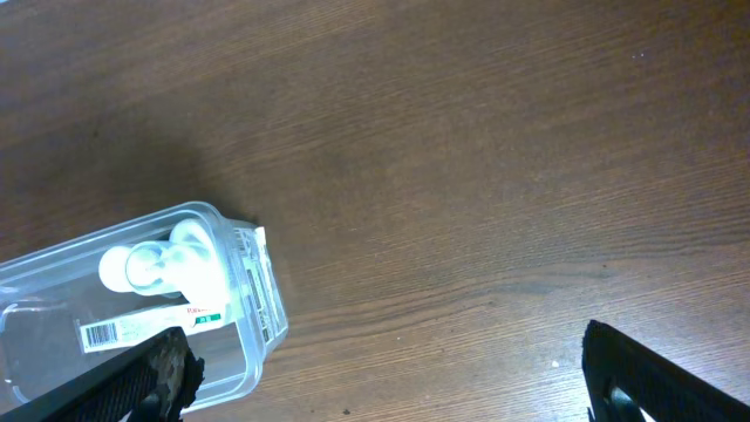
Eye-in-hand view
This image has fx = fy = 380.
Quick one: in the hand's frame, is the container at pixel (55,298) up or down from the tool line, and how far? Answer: Down by 6 in
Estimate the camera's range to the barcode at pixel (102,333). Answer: Approx. 12 in
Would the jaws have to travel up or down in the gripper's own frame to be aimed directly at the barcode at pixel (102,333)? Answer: Down
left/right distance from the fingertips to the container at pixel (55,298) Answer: Left by 12 in
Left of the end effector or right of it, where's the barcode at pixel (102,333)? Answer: Left
